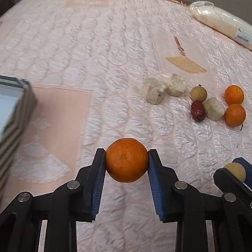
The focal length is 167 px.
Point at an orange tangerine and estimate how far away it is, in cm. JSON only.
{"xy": [126, 164], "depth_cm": 10.7}
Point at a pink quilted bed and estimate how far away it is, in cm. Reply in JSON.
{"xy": [87, 46], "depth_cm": 23.8}
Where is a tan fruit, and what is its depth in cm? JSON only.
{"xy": [198, 93], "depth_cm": 20.1}
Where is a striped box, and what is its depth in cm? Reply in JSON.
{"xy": [16, 124], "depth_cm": 13.4}
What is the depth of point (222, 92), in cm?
23.9
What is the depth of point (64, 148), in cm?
15.5
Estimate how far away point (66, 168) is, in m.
0.145
